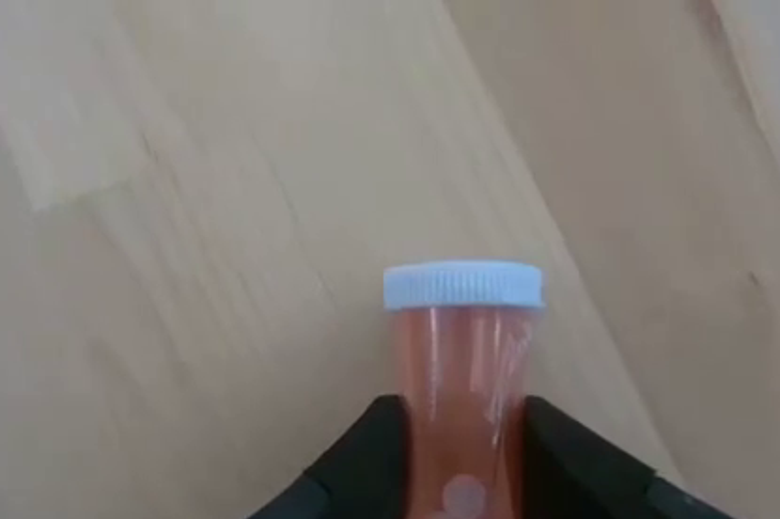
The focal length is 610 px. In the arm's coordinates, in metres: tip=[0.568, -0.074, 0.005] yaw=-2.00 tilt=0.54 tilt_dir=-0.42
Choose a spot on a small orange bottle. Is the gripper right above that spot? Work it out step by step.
Small orange bottle: pixel (463, 303)
Spot straight below the gripper: (457, 437)
Error right in the image ≈ -0.001 m
Error up in the image ≈ 0.019 m
Image right, in the arm's axes = (cos(yaw), sin(yaw)) = (cos(-2.00), sin(-2.00)) = (-0.416, -0.909)
Image up, in the arm's axes = (-sin(yaw), cos(yaw)) = (0.909, -0.416)
Move = error right * image right + error up * image up = -0.001 * (-0.416, -0.909) + 0.019 * (0.909, -0.416) = (0.018, -0.007) m
New position = tip + move = (0.568, -0.074) + (0.018, -0.007) = (0.586, -0.081) m
Distance to move = sqrt(0.018^2 + (-0.007)^2) = 0.019 m
Lined up (within 0.02 m)? 0.019 < 0.02, so yes
